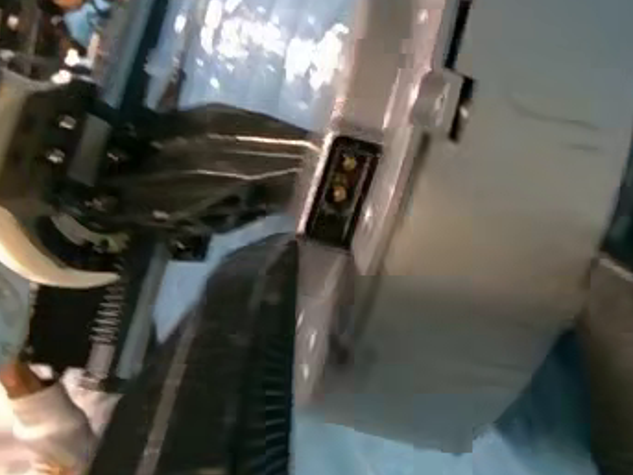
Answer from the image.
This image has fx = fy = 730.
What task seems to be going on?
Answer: Handling a grey device
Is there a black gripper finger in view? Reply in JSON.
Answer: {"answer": "yes"}
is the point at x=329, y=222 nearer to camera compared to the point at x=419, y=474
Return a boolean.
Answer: true
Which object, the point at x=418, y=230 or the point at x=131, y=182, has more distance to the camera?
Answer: the point at x=131, y=182
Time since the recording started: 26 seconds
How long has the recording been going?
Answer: It has been going for 26 seconds.
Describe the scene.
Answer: Dark gripper fingers reach in from the left and bottom toward a large, smooth grey object. A black rectangular recess with two gold-coloured spots sits along its edge. The background has a shiny light blue surface, with dark mechanical parts and a curved cream piece on the left.
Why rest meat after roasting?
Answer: Resting lets the juices settle so less is lost when the meat is cut.
